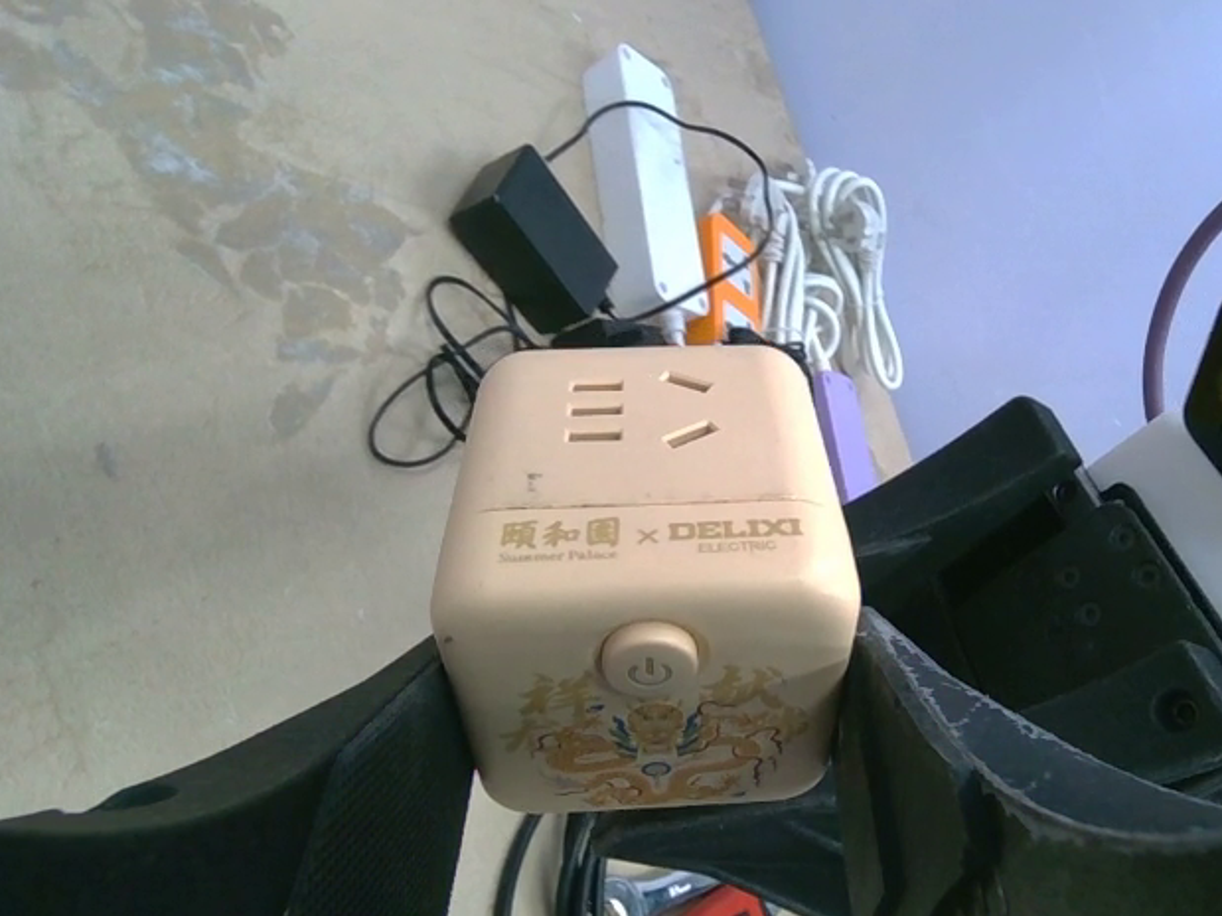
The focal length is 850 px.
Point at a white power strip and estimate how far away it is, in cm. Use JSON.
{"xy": [648, 208], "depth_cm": 45.9}
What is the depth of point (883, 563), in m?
0.199
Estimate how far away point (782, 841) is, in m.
0.173
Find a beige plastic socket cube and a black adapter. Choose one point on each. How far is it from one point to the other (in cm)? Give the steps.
Beige plastic socket cube: at (648, 601), depth ~ 10.5 cm
Black adapter: at (526, 235), depth ~ 36.7 cm
Offset in the image plane ~ 14.2 cm
Depth offset = 36.7 - 10.5 = 26.2 cm
Straight-line distance = sqrt(offset in the image plane**2 + depth offset**2) = sqrt(14.2**2 + 26.2**2) = 29.8 cm
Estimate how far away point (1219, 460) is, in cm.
18.3
